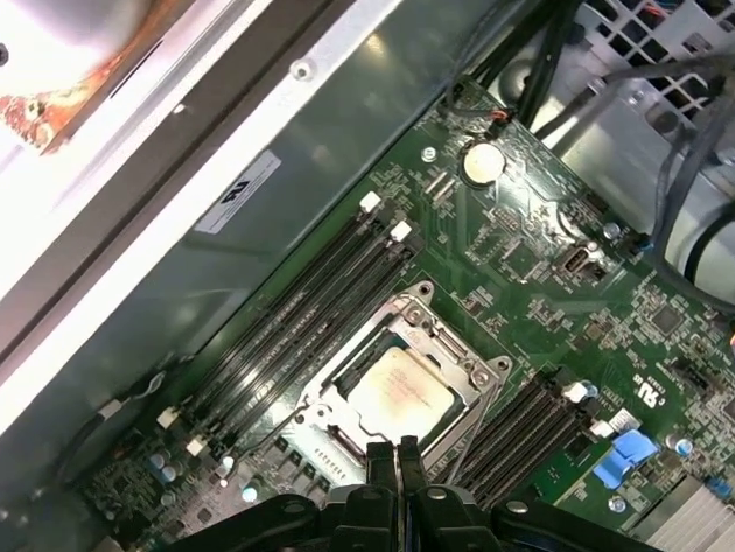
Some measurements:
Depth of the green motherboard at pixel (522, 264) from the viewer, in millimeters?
237

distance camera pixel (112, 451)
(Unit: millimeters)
246

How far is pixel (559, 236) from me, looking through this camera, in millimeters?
236

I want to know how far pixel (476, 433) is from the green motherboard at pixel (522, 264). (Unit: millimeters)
90

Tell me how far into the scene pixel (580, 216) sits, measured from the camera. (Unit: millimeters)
236

